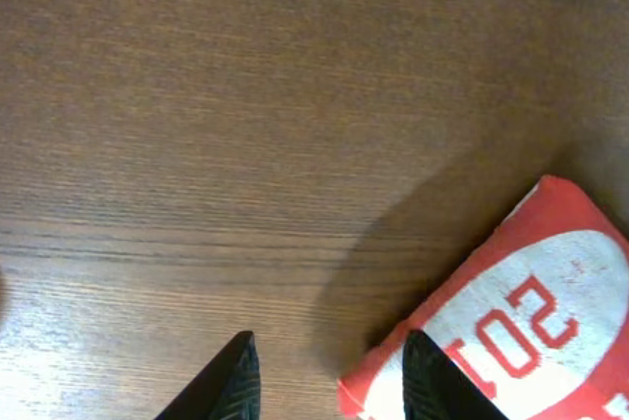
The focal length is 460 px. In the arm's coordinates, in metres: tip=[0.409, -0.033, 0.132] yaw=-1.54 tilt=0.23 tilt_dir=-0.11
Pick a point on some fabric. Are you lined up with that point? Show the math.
Fabric: at (597, 355)
Going straight down, the gripper lands at: (324, 197)
Offset right in the image ≈ 0.105 m
Offset up in the image ≈ -0.045 m
Image right, in the arm's axes = (cos(yaw), sin(yaw)) = (cos(-1.54), sin(-1.54)) = (0.031, -1.000)
Image up, in the arm's axes = (-sin(yaw), cos(yaw)) = (1.000, 0.031)
Move = offset right · image right + offset up · image up = 0.105 · (0.031, -1.000) + (-0.045) · (1.000, 0.031) = (-0.042, -0.106) m
Target = tip + move = (0.409, -0.033) + (-0.042, -0.106) = (0.367, -0.139) m
Length of the move = √((-0.042)² + (-0.106)²) = 0.114 m
Lined up (within 0.02 m)? 0.114 ≥ 0.02, so no
